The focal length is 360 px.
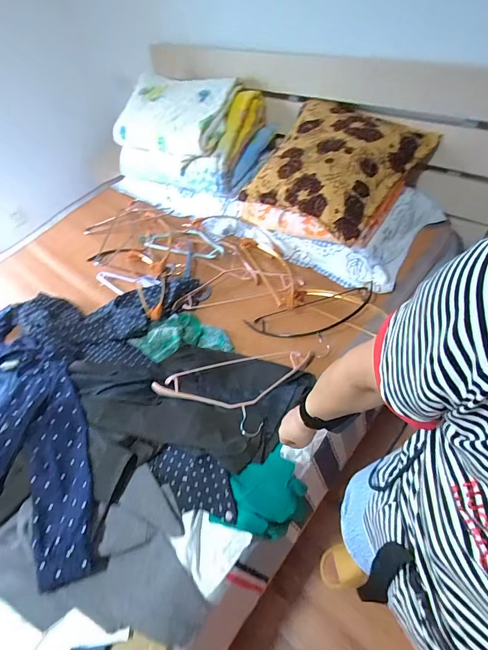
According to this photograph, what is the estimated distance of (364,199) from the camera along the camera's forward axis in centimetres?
105.5

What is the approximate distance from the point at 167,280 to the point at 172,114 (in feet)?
2.07

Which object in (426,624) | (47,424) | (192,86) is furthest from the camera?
(192,86)

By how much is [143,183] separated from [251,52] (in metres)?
0.64

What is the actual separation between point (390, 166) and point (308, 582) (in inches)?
50.09

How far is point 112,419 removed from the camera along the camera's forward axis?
0.88m

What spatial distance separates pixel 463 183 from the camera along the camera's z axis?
3.634ft

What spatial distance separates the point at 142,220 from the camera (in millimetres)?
1438

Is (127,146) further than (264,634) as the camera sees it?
Yes

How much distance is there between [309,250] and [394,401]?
962 mm

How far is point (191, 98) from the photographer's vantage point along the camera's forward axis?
1341mm

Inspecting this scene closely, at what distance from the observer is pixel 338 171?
1.06 m

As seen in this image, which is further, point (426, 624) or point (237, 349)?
point (237, 349)

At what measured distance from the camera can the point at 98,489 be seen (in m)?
0.79

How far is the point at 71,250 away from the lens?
1.41 metres

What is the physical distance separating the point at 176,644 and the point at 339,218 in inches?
41.92

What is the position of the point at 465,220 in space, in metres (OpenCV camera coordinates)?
(0.714, -0.336, 1.145)

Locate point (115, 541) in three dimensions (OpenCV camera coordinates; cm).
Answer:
(-26.8, 45.3, 74.4)

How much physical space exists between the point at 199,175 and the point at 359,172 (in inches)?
21.93

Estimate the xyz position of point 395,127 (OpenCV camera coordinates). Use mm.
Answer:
(471, -612, 1109)

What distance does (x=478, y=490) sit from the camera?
0.25 meters

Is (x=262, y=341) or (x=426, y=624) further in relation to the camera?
(x=262, y=341)

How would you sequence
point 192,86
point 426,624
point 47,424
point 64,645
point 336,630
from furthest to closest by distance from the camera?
1. point 192,86
2. point 336,630
3. point 47,424
4. point 64,645
5. point 426,624
